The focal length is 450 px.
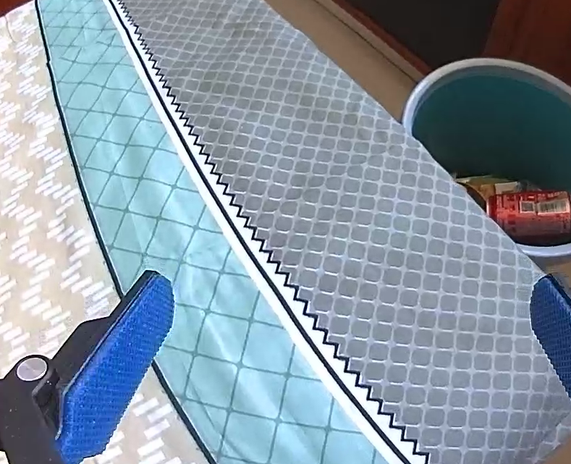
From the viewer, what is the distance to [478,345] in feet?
0.771

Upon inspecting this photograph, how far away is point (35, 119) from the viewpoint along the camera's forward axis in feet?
1.095

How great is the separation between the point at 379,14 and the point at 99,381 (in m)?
1.016

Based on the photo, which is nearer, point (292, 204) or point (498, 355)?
point (498, 355)

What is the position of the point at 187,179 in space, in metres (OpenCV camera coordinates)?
(-0.068, -0.034, 0.299)

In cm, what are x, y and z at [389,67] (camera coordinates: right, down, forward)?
(24.8, -39.3, 99.9)

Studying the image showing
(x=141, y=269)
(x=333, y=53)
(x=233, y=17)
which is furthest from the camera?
(x=333, y=53)

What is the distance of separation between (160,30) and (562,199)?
0.425 m

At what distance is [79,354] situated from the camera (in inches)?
3.27

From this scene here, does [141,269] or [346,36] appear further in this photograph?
[346,36]

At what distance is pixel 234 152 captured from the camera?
1.007ft

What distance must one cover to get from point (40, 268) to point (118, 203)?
0.074 metres

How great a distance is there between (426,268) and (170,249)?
15.7 centimetres

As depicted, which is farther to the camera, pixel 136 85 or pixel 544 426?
pixel 136 85

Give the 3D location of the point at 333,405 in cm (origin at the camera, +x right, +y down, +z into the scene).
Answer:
(2.3, 9.4, 22.7)

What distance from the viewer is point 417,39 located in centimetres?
84.6

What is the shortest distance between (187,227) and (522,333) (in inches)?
8.50

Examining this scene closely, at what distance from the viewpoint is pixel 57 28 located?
0.391 metres

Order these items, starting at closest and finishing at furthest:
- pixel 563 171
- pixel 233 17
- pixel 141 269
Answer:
pixel 141 269
pixel 233 17
pixel 563 171

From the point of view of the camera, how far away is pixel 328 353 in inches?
9.50

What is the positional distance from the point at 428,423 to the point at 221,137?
0.230 m

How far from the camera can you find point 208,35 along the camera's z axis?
0.368 m

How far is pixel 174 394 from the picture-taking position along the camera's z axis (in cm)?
23.3
